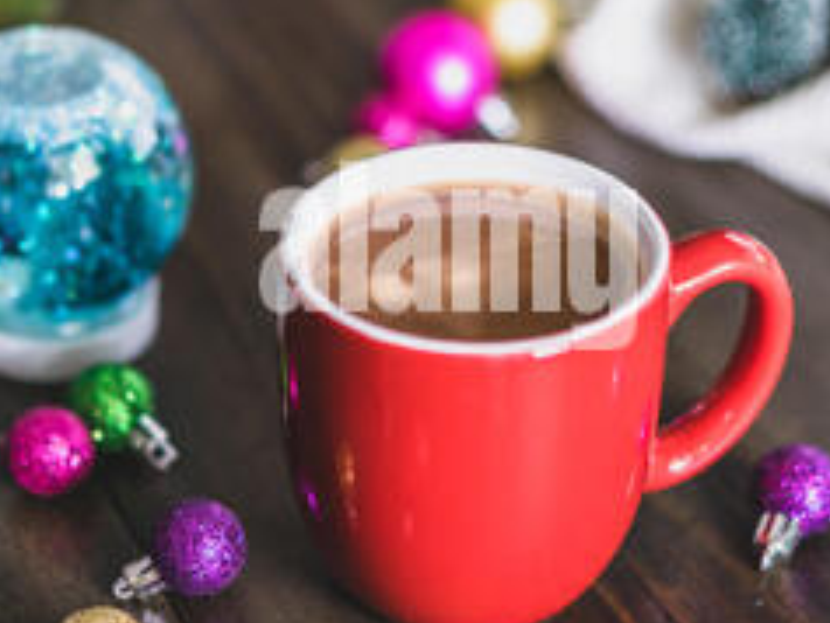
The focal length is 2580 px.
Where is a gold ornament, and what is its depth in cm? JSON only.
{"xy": [509, 8], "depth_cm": 77.1}
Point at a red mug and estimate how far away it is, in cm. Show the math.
Position in the image: (502, 414)
Edges: (302, 516), (779, 267)
Apparent span = √((779 - 302)² + (516 - 267)²) = 538 px
Real span ≈ 11.1 cm
Depth = focal length · real span / apparent span = 2580 · 11.1 / 538 = 53.2 cm
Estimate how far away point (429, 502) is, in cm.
53.1
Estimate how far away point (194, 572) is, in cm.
56.4
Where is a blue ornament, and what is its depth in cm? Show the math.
Position in the image: (47, 197)
Edges: (33, 26), (64, 376)
Apparent span = √((64 - 33)² + (376 - 26)²) = 351 px
Real span ≈ 8.5 cm
Depth = focal length · real span / apparent span = 2580 · 8.5 / 351 = 62.5 cm
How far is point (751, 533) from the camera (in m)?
0.59
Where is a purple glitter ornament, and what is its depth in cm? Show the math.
Position in the image: (187, 554)
Edges: (117, 596), (239, 523)
Apparent span = √((239 - 117)² + (596 - 523)²) = 142 px
Real span ≈ 3.1 cm
Depth = focal length · real span / apparent span = 2580 · 3.1 / 142 = 56.3 cm
